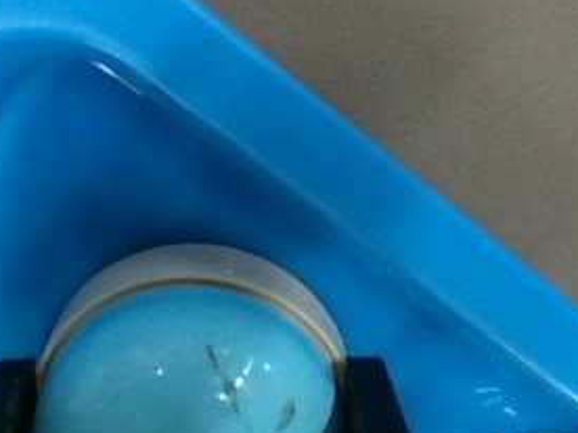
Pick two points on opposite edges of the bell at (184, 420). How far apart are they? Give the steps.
Physical size: about 5.2 cm
Edge pixels: (34, 420), (344, 420)
Apparent size = 344 - 34 = 310 px
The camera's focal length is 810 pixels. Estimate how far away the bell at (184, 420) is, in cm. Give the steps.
Distance = focal length * physical size / apparent size = 810 * 5.2 / 310 = 13.6 cm
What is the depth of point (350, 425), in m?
0.138
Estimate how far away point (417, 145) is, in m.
0.157
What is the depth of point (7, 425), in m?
0.135
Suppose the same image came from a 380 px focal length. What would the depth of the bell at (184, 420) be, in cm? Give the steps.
Distance = focal length * physical size / apparent size = 380 * 5.2 / 310 = 6.4 cm
